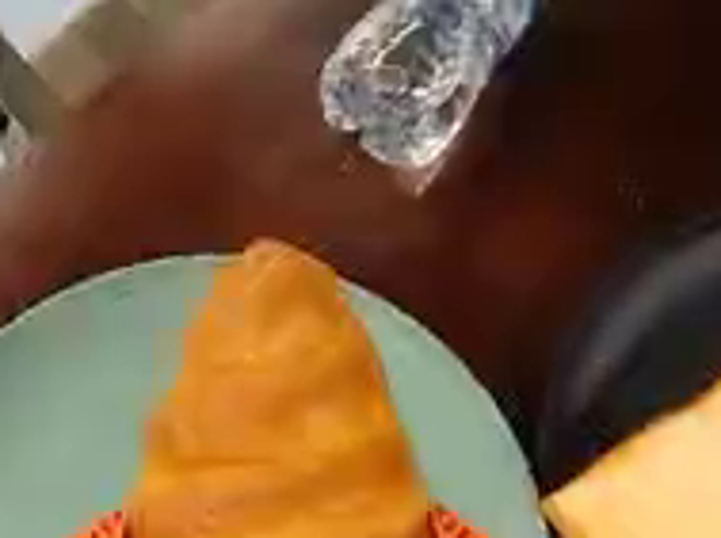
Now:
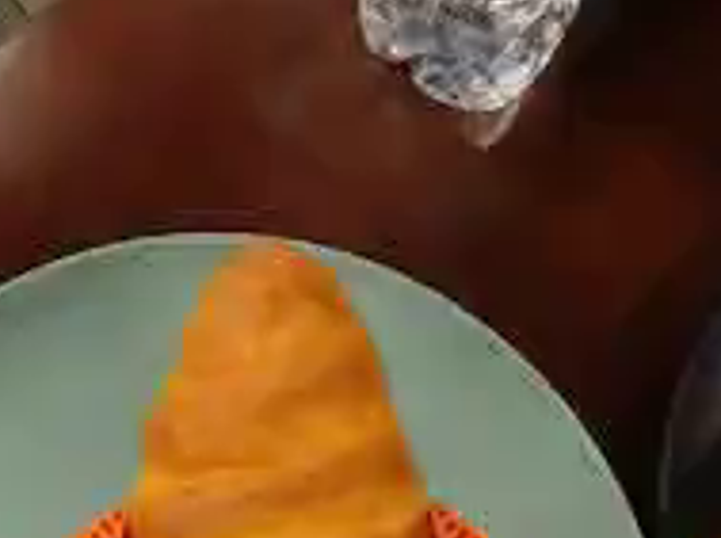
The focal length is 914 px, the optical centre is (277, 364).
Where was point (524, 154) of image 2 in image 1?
[447, 198]
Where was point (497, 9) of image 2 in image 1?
[418, 95]
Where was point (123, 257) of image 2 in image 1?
[137, 274]
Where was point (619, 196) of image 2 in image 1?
[517, 230]
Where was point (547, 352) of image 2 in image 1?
[463, 343]
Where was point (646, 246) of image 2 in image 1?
[537, 265]
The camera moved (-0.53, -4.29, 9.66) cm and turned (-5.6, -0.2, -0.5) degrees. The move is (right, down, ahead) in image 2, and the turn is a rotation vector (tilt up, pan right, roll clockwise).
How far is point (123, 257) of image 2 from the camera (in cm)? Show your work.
In image 1: (137, 274)
Lens distortion: small
With the camera's turn undone = (137, 274) rotated by (5.6, 0.2, 0.5) degrees = (139, 181)
Disparity in y = 181 - 257 = -76 px
Pixels from centre = 181 - 364 = -183 px
Depth = (focal length * move down - pixels from centre * move ahead) / disparity = (914 * (-4.29) - (-183) * 9.66) / (-76) = (-3921.06 - (-1767.78)) / (-76) = -2153.28 / (-76) = 28.3 cm
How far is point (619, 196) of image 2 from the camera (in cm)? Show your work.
In image 1: (517, 230)
Lens distortion: small
With the camera's turn undone = (517, 230) rotated by (5.6, 0.2, 0.5) degrees = (527, 139)
Disparity in x = 527 - 619 = -92 px
Pixels from centre = 527 - 277 = 250 px
Depth = (focal length * move right - pixels from centre * move ahead) / disparity = (914 * (-0.53) - 250 * 9.66) / (-92) = (-484.42 - 2415) / (-92) = -2899.42 / (-92) = 31.5 cm
